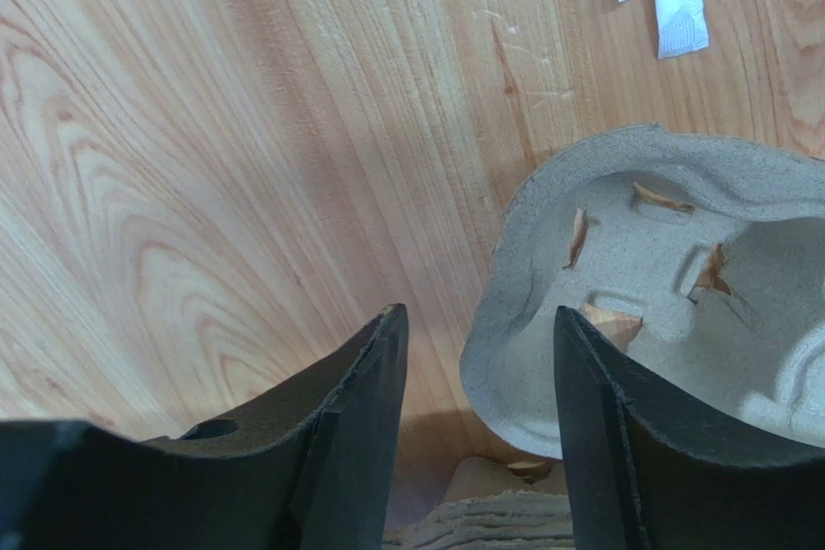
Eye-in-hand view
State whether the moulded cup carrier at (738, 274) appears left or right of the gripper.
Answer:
It's right for the moulded cup carrier at (738, 274).
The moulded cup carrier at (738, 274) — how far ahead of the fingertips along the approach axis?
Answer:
3.0 centimetres along the approach axis.
